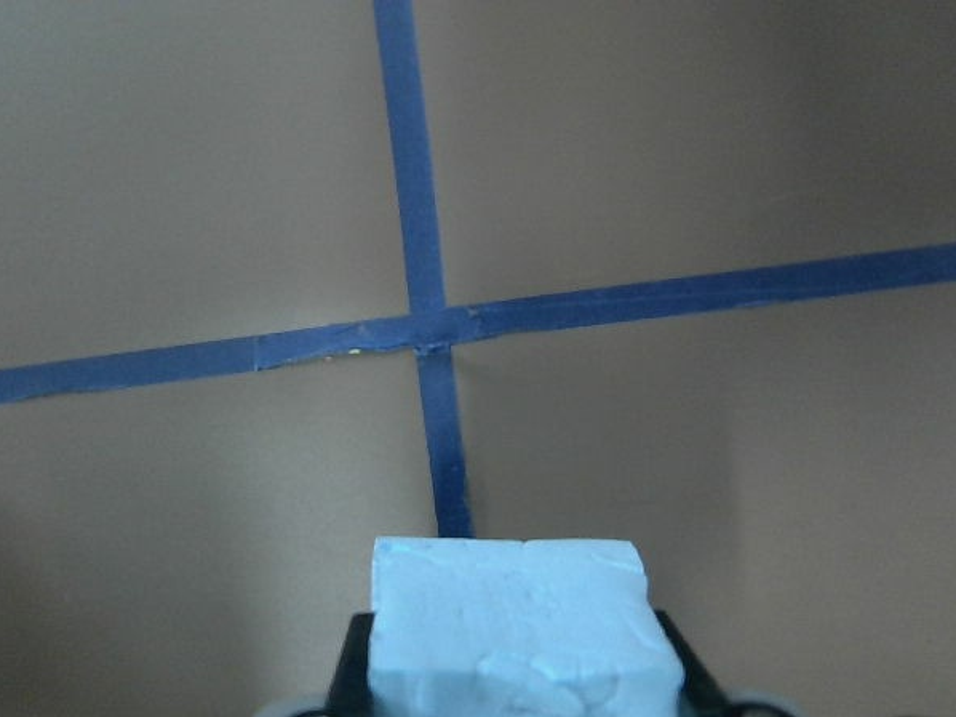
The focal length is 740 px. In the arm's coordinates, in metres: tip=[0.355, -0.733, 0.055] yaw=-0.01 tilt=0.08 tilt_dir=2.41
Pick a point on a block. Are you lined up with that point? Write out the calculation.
Block: pixel (523, 655)
Spot straight below the gripper: (507, 577)
Gap right in the picture: about 0.002 m
Gap up in the picture: about 0.014 m (measured parallel to the ground, though from here the point appears below the landing spot)
Picture right, in the arm's axes = (cos(yaw), sin(yaw)) = (cos(-0.01), sin(-0.01)) = (1.000, -0.010)
Picture up, in the arm's axes = (-sin(yaw), cos(yaw)) = (0.010, 1.000)
Move = gap right * picture right + gap up * picture up = 0.002 * (1.000, -0.010) + 0.014 * (0.010, 1.000) = (0.002, 0.014) m
New position = tip + move = (0.355, -0.733) + (0.002, 0.014) = (0.357, -0.719) m
Length of the move = sqrt(0.002^2 + 0.014^2) = 0.014 m
Lined up (within 0.02 m)? 0.014 < 0.02, so yes
